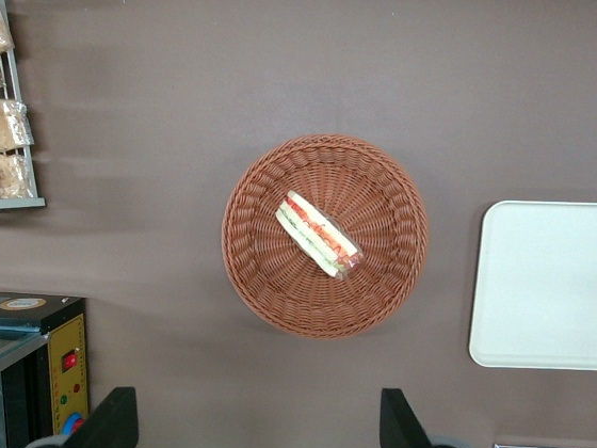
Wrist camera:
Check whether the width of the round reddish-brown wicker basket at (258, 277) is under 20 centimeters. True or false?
False.

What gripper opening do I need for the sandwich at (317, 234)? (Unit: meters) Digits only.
0.053

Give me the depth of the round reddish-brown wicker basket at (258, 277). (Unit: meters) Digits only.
0.642

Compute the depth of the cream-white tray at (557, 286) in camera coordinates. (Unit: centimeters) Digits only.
64.2

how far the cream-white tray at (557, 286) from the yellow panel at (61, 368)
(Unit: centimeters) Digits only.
76.7

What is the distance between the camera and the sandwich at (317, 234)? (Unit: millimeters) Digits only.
552

